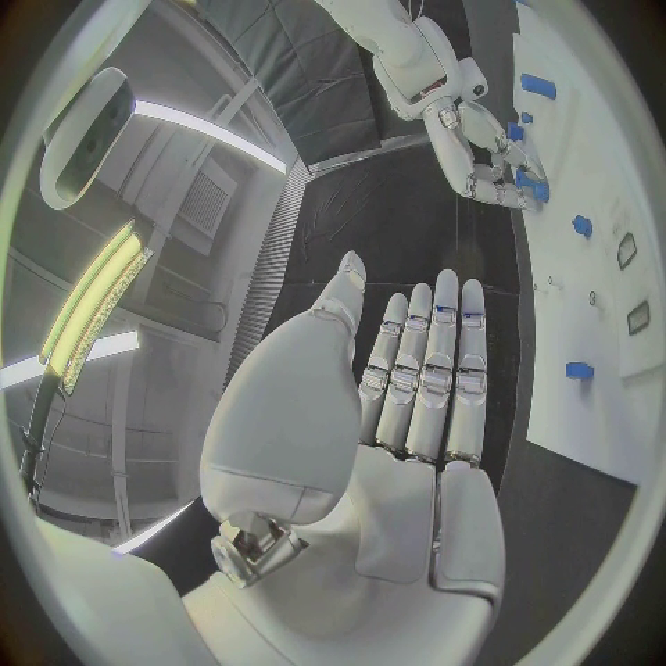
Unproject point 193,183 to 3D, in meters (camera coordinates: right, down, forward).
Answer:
(-1.335, -1.134, 1.264)

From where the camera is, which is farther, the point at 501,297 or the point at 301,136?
the point at 301,136

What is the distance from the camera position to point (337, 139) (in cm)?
106.0

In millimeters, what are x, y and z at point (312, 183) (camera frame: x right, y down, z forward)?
(-184, -959, 1317)

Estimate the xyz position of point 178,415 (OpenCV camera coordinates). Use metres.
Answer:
(-1.362, 0.559, 1.244)

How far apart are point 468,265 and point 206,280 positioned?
200.1 centimetres

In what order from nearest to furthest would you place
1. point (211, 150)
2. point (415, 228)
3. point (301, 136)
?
1. point (415, 228)
2. point (301, 136)
3. point (211, 150)

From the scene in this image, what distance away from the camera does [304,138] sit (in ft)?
3.538

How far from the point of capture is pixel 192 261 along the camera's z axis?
143.2 cm

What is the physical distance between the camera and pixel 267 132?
166.1cm

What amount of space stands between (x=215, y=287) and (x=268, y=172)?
115.4cm

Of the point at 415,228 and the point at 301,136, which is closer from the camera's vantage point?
the point at 415,228

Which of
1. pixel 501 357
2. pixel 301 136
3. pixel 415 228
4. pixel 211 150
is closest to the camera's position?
pixel 501 357

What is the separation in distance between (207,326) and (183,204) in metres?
0.954

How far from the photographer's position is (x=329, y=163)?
127.7 cm

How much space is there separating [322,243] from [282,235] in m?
0.476

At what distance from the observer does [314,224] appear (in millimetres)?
1172

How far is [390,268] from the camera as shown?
807 mm

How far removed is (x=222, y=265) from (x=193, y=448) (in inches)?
54.81

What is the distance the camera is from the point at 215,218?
60.91 inches

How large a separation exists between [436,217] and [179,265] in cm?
197.4

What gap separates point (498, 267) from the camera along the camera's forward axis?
21.19 inches

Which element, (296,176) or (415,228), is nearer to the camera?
(415,228)
